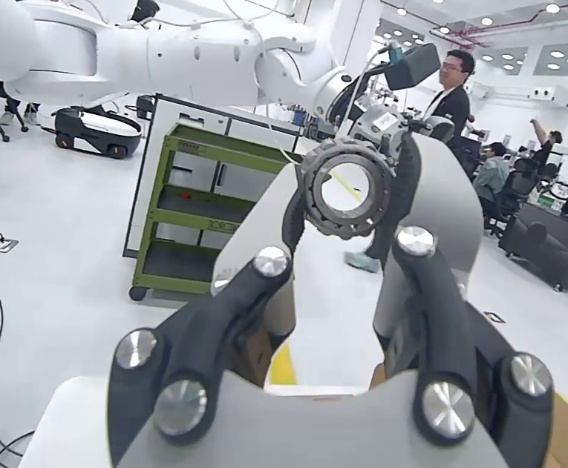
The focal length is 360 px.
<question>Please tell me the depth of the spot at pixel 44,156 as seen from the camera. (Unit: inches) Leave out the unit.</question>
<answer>112.4</answer>
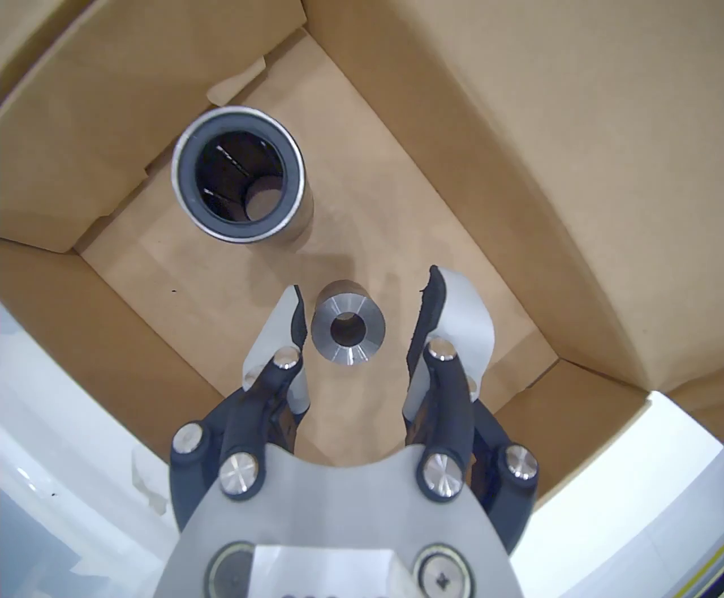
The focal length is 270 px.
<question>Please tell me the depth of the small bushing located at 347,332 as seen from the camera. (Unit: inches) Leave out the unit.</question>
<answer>5.4</answer>
